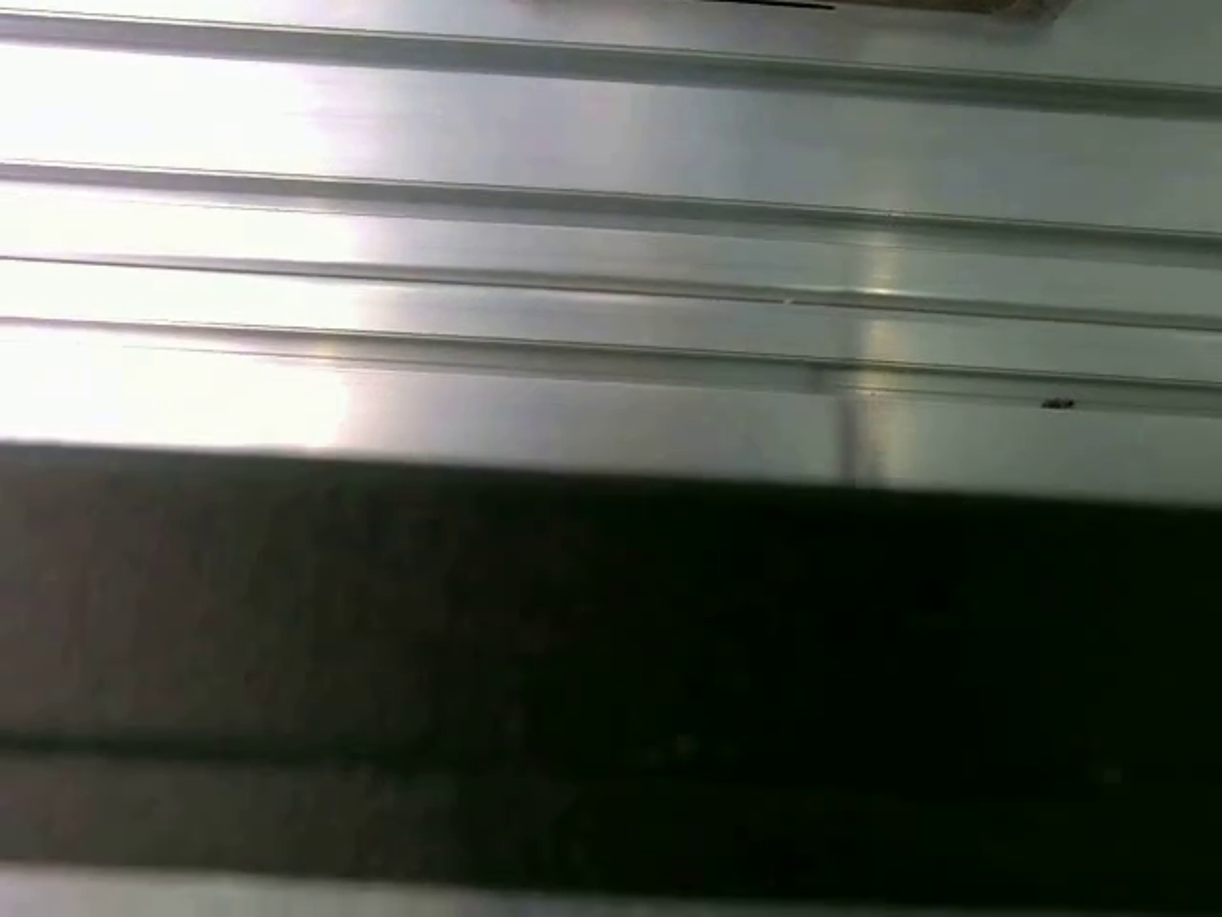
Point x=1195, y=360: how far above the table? Its height is 0 mm.
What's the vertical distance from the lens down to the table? The camera is at 199 mm.
